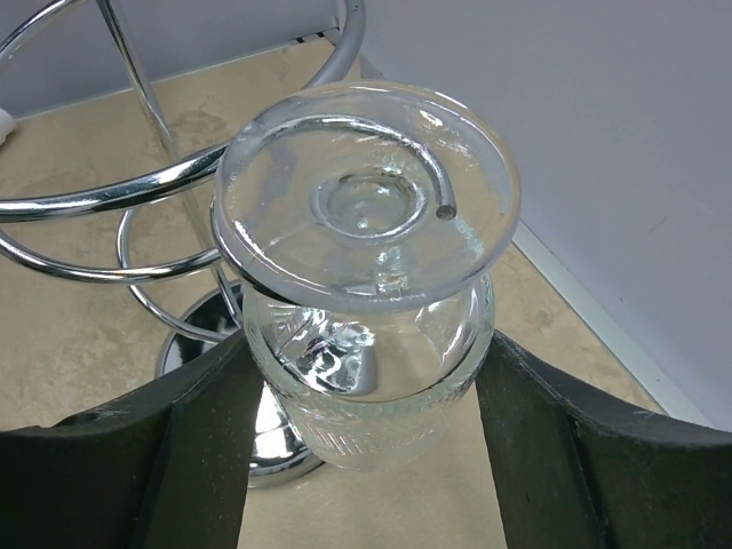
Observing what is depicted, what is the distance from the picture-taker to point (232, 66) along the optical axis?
52.1 centimetres

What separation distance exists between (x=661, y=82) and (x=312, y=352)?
27.1 cm

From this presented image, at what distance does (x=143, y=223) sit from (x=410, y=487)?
306mm

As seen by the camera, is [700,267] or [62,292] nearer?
[700,267]

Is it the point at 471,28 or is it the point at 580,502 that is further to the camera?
the point at 471,28

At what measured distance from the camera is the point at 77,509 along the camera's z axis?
0.06 meters

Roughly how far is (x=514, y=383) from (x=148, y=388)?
0.263 feet

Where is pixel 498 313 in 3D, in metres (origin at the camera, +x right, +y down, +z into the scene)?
(0.093, 0.025, 0.339)

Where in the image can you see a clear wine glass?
(366, 378)

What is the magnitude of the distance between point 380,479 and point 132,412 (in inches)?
8.75

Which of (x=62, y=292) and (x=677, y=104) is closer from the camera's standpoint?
(x=677, y=104)

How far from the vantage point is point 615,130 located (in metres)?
0.30

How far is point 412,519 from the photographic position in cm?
26.2

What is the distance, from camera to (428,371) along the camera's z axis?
0.355ft

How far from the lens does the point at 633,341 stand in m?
0.33

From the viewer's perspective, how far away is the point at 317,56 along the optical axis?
53.2 cm

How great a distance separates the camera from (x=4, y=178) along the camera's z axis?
41.7 cm

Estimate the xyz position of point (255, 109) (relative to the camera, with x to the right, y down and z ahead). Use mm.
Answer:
(-127, -183, 476)
